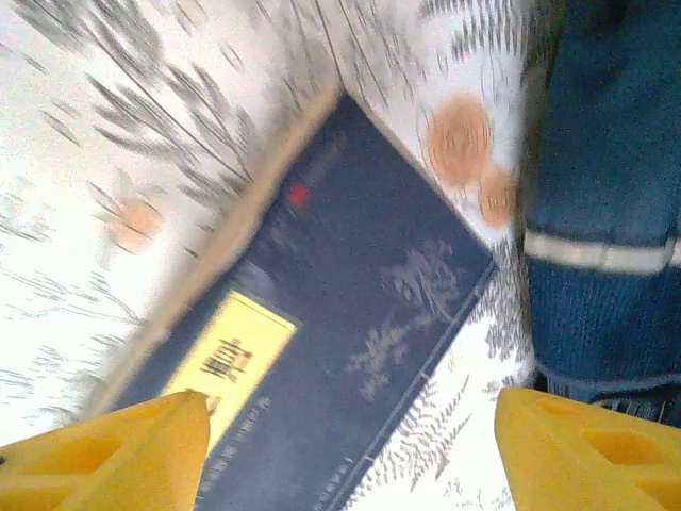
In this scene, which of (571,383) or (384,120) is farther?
(571,383)

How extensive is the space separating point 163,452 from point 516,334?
0.223 m

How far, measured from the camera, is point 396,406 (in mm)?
203

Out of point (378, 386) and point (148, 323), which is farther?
point (378, 386)

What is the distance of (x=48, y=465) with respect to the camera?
0.216ft

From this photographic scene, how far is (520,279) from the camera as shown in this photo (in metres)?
0.238

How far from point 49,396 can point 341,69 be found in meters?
0.154

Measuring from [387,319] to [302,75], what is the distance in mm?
106

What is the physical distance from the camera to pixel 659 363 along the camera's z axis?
0.653ft

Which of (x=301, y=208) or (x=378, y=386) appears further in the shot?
(x=378, y=386)

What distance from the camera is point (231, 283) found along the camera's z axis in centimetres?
14.6

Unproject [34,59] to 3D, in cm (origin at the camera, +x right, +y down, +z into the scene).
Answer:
(-8.6, -5.5, 11.4)

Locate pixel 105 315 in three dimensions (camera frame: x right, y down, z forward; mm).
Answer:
(-81, 20, 139)

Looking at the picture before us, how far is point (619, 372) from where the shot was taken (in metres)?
0.203

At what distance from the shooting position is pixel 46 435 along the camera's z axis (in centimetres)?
7.1

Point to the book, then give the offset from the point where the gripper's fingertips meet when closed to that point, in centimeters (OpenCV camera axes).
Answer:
(350,309), offset (0.1, -1.2, 8.0)

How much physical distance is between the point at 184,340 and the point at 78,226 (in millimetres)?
49

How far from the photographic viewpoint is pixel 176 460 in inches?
3.11
